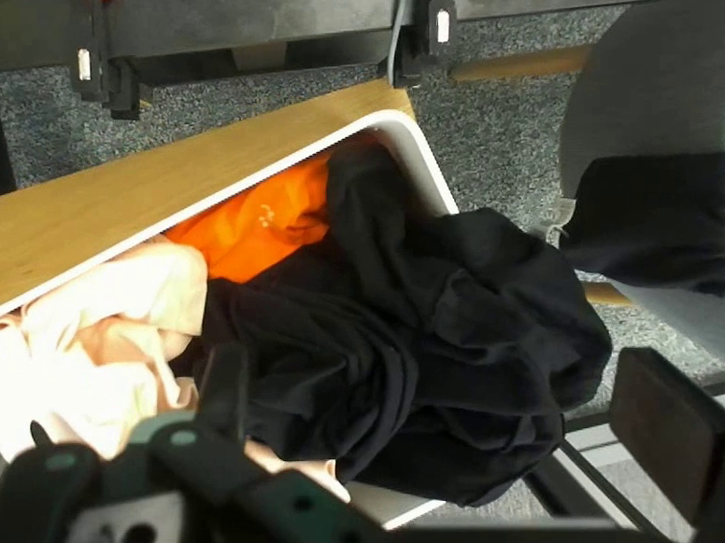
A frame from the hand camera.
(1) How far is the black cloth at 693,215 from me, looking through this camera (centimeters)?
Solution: 55.8 centimeters
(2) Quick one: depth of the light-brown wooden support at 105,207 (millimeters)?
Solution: 611 millimeters
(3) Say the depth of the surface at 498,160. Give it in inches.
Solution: 52.8 inches
